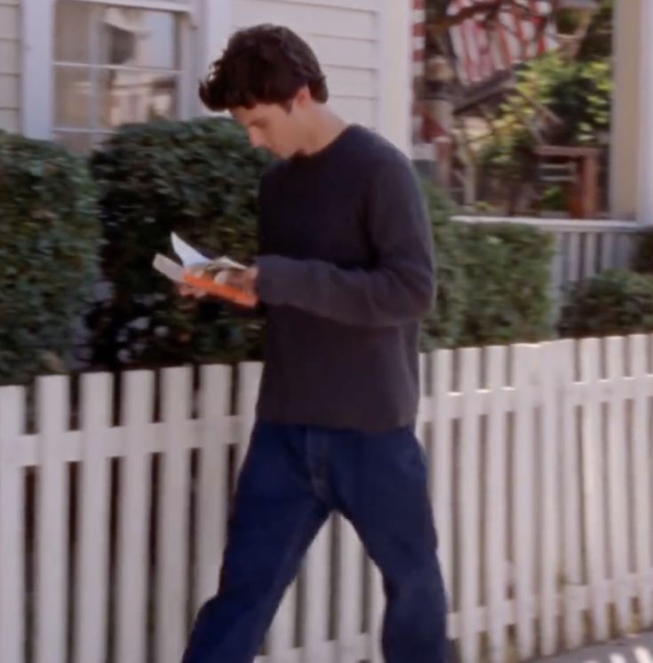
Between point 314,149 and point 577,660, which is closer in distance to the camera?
point 314,149

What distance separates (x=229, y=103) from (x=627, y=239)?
11183 millimetres

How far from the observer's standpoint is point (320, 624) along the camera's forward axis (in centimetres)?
991

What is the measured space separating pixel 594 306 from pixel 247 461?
8293mm

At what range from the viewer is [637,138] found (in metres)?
19.1

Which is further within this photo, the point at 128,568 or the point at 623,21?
the point at 623,21

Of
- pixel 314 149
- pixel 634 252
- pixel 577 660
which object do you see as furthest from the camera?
pixel 634 252

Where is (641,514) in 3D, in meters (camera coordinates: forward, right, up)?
(11.86, 1.20, -0.70)

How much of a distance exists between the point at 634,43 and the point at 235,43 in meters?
11.5

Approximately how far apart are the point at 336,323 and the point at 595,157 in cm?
1268

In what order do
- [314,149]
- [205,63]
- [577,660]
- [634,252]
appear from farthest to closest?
[634,252]
[205,63]
[577,660]
[314,149]

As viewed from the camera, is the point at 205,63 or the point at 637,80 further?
the point at 637,80

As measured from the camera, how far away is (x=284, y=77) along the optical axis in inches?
303

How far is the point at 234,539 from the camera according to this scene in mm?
8234

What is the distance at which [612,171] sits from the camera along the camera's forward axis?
64.7 ft

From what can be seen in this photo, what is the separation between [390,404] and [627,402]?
382 centimetres

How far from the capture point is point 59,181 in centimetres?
986

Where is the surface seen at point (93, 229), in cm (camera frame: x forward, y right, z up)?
(1009, -75, 33)

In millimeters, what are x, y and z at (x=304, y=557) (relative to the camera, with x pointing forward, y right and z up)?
(9281, -66, -674)

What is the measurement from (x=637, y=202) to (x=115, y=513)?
10.4 meters

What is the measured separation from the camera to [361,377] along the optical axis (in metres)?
7.96

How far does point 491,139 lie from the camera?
819 inches

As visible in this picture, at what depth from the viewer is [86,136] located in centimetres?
1332
